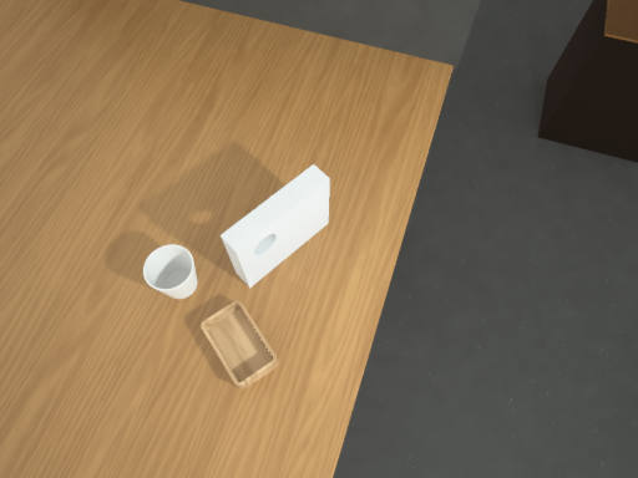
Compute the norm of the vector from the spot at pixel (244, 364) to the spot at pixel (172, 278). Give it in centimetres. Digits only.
21.2
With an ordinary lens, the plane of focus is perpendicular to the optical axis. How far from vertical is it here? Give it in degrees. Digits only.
64
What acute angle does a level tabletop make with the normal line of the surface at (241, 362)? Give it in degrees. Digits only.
90
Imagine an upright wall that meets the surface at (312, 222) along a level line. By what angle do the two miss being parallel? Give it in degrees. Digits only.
0
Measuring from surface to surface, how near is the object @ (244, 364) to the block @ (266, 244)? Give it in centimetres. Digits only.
3.9
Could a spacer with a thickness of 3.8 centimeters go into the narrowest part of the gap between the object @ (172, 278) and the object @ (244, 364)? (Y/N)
Y.
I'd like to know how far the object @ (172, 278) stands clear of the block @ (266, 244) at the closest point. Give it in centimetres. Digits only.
6.0
